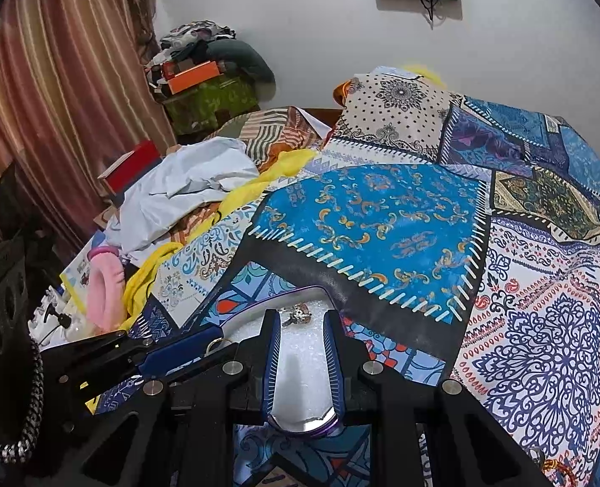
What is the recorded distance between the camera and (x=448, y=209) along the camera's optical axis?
248 millimetres

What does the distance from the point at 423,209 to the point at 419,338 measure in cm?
13.9

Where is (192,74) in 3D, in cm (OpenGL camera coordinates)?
(-56.4, 90.7, -108.3)

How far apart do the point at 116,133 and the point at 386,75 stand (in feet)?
5.166

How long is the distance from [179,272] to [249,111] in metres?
1.561

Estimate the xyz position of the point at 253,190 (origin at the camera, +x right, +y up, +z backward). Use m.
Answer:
(-0.074, 0.085, -0.408)

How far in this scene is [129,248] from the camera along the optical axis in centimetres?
55.2

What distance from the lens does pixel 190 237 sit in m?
0.518

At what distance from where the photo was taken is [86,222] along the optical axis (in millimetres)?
1197

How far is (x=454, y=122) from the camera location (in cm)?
43.1

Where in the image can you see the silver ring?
(296, 312)

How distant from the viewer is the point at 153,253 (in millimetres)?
505

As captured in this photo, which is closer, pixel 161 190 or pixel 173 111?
pixel 161 190

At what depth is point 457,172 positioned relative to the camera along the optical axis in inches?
13.10

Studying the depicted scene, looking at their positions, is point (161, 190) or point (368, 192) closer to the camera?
point (368, 192)

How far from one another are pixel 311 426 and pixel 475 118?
0.625 m

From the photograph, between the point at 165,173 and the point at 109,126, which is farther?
the point at 109,126

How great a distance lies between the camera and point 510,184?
28.1 cm
